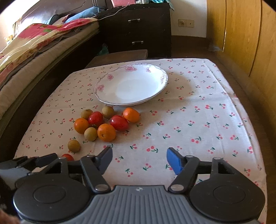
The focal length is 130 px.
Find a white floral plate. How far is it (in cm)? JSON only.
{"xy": [155, 72], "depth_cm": 33.1}
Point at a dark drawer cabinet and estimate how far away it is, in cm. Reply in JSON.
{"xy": [138, 29], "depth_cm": 80.0}
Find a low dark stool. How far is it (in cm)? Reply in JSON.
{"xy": [121, 55], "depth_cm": 52.3}
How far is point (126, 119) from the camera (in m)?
0.242
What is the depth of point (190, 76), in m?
0.333
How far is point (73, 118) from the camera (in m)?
0.289
